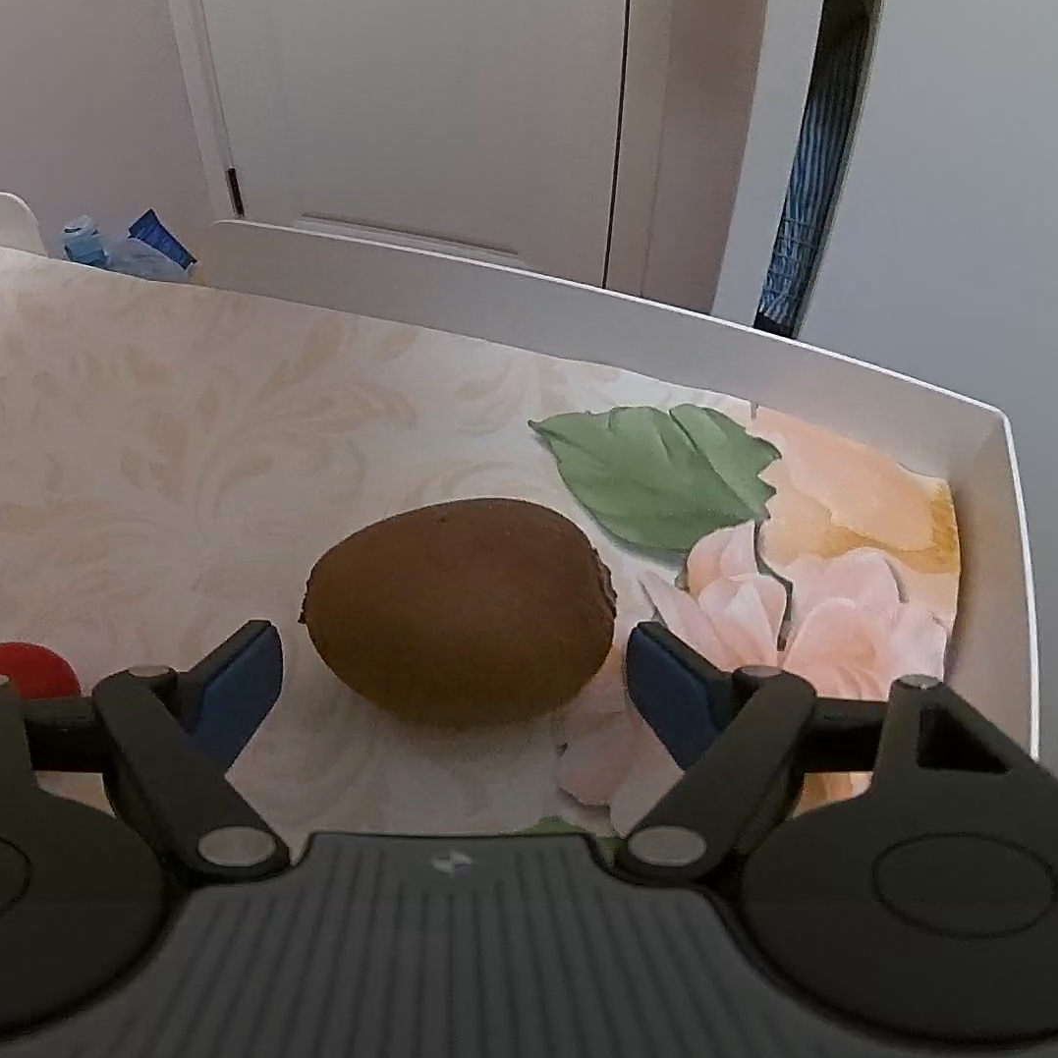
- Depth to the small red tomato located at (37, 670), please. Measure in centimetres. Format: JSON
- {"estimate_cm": 14.5}
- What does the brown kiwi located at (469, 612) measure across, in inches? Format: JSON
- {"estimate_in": 2.6}
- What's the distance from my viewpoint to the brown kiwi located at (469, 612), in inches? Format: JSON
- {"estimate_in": 5.6}
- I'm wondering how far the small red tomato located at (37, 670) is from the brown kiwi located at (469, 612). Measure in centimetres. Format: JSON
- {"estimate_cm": 10.1}
